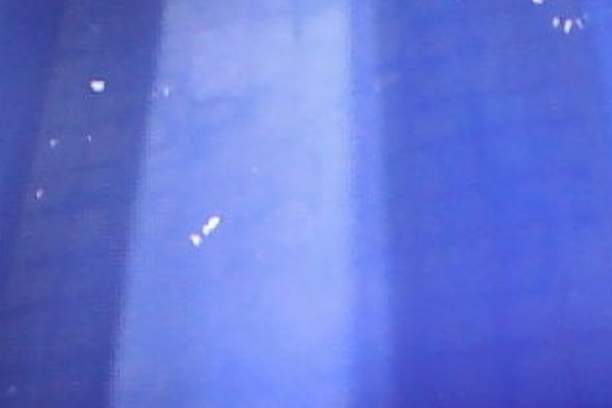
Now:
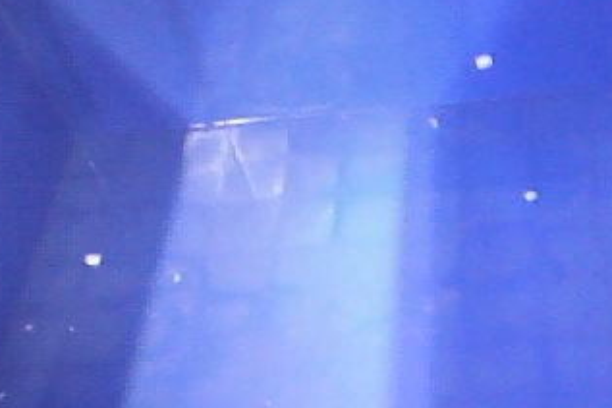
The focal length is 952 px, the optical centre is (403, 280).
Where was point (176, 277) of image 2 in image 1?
[167, 91]
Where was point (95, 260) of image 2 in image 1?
[100, 85]
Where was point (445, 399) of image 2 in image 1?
[394, 150]
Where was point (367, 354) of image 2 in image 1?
[330, 127]
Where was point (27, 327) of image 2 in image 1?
[52, 142]
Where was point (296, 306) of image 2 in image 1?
[269, 100]
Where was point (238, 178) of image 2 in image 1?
[211, 8]
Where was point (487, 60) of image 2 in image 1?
out of view
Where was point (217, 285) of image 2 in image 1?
[203, 92]
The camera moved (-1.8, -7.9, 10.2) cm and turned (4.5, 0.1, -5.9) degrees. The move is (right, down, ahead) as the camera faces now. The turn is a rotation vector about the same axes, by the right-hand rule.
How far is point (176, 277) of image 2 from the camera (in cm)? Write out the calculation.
Match in image 1: (167, 91)
Lens distortion: small
Corrected for the turn = (167, 91) rotated by (-4.5, -0.1, 5.9) degrees = (185, 145)
Disparity in y = 145 − 277 = -132 px
Pixels from centre = 145 − 280 = -135 px
Depth = (focal length × move down − pixels from centre × move ahead) / disparity = (952 × (-7.9) − (-135) × 10.2) / (-132) = (-7520.8 − (-1377)) / (-132) = -6143.8 / (-132) = 46.5 cm
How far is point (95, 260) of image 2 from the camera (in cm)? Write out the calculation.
Match in image 1: (100, 85)
Lens distortion: small
Corrected for the turn = (100, 85) rotated by (-4.5, -0.1, 5.9) degrees = (120, 132)
Disparity in y = 132 − 260 = -128 px
Pixels from centre = 132 − 280 = -148 px
Depth = (focal length × move down − pixels from centre × move ahead) / disparity = (952 × (-7.9) − (-148) × 10.2) / (-128) = (-7520.8 − (-1509.6)) / (-128) = -6011.2 / (-128) = 47.0 cm
